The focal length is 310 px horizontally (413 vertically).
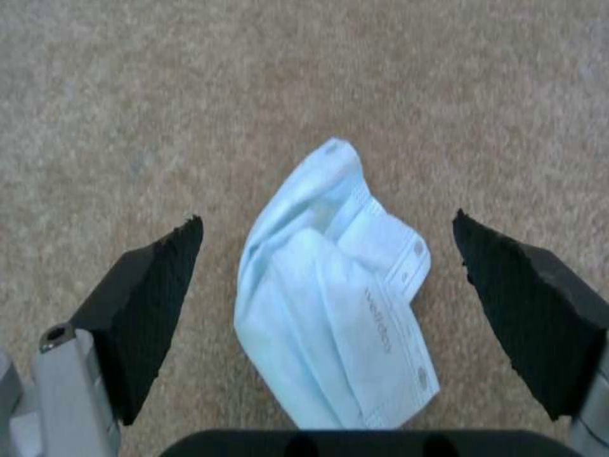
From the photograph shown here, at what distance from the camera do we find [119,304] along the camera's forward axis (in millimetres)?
77

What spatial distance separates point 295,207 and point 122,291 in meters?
0.094

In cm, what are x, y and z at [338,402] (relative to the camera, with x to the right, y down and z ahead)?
(1.4, 5.4, 12.5)

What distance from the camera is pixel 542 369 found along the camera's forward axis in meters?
0.080

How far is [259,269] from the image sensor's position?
0.149m

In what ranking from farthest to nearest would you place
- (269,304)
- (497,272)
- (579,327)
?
(269,304) → (497,272) → (579,327)

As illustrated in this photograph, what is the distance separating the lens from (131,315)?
0.079 meters

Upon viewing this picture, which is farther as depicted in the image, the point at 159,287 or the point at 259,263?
the point at 259,263

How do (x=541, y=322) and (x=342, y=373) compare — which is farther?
(x=342, y=373)

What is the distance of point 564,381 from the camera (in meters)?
0.074

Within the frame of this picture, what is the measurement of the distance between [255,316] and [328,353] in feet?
0.110

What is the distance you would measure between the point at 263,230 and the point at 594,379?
126mm

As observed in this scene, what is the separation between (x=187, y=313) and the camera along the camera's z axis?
0.557 ft

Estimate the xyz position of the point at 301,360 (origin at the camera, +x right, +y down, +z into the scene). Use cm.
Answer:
(-0.1, 4.2, 13.0)

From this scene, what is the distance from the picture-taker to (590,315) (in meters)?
0.071

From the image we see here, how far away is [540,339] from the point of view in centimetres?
8.1

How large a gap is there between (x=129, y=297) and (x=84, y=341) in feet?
0.041

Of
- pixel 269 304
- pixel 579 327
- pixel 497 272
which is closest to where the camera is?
pixel 579 327

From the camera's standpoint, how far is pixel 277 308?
0.442ft

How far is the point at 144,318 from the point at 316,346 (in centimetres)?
7.1

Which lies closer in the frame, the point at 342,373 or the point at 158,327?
the point at 158,327

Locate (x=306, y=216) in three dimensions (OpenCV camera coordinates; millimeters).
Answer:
(2, -4, 163)

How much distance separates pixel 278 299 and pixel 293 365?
0.072 feet
